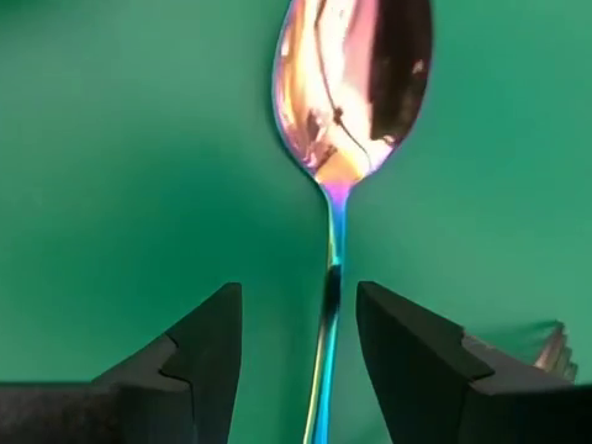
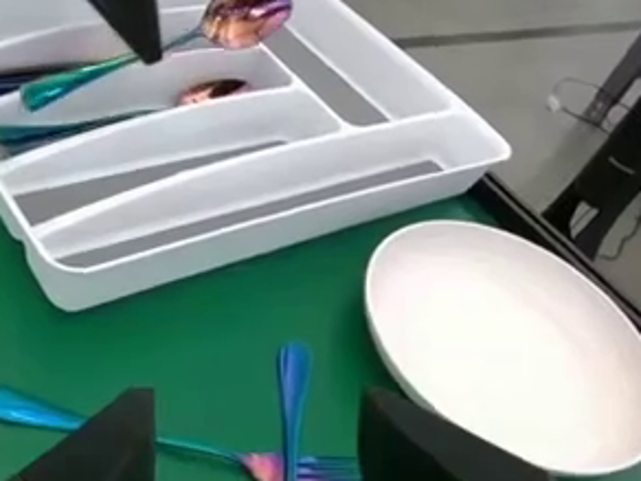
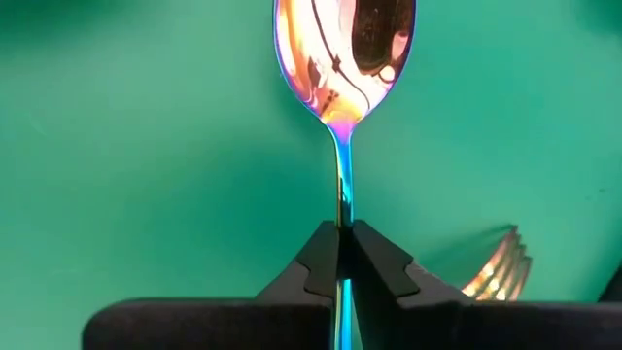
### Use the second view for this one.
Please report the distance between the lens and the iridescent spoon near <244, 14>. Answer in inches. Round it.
Around 18 inches.

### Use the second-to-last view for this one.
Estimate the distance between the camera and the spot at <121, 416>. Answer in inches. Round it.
It's roughly 3 inches from the lens.

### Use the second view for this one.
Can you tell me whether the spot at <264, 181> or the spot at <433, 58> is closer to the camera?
Pretty sure it's the spot at <264, 181>.

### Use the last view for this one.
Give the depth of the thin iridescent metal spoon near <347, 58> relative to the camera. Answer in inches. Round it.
About 4 inches from the camera.

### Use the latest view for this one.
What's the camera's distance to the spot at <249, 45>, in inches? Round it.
Estimated at 4 inches.

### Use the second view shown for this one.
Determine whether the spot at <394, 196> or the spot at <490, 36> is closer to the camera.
the spot at <394, 196>

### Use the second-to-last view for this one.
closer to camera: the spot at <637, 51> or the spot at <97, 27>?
The spot at <97, 27>.

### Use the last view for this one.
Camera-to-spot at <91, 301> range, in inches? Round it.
4 inches.

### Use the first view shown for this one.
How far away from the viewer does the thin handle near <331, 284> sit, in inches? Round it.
Somewhere near 5 inches.

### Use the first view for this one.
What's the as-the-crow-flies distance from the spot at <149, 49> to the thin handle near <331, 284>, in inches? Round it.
Best guess: 3 inches.

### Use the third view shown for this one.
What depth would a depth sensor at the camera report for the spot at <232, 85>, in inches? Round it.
Depth: 5 inches.

